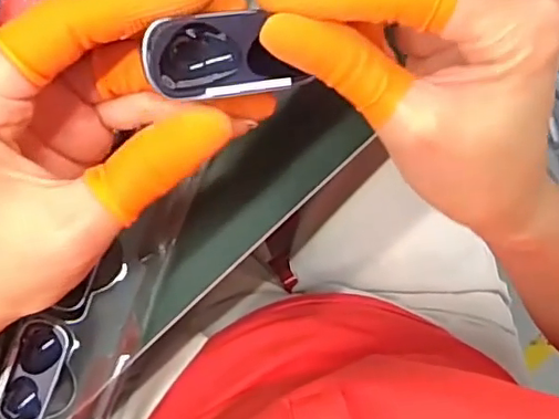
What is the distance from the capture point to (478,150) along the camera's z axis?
0.201 meters

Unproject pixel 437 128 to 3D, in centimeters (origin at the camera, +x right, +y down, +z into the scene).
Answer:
(4.9, -2.4, 19.5)

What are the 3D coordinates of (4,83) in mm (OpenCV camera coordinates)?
(-73, -33, 174)

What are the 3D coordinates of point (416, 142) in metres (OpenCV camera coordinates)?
(0.043, -0.020, 0.199)

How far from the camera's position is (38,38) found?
0.172 meters

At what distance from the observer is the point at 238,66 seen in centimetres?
19.5

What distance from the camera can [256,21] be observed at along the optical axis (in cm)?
19.0

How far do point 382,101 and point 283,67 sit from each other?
0.032 m

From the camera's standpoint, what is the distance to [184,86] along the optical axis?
0.632ft

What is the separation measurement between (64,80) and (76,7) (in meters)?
0.038

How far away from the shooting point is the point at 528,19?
0.179 meters

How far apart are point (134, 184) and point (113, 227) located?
0.048 feet

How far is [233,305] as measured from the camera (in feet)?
1.797

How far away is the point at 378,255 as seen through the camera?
505 mm

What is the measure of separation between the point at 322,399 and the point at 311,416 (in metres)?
0.012

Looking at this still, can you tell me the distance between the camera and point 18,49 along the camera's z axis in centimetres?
17.1

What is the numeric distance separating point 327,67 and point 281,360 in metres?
0.245

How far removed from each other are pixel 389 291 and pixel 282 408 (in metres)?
0.236
